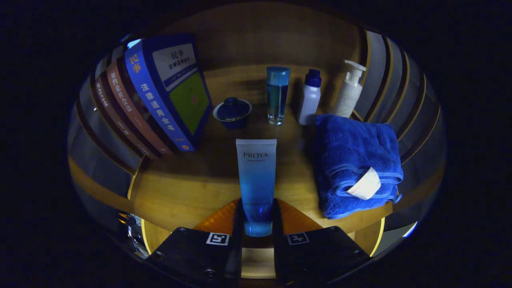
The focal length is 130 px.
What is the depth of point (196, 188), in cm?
17.9
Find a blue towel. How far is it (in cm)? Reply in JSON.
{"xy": [356, 145], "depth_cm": 12.8}
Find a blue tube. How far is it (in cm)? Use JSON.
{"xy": [258, 189], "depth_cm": 10.5}
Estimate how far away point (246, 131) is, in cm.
24.8
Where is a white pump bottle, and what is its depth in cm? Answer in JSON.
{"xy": [349, 94], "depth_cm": 17.6}
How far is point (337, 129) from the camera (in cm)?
14.2
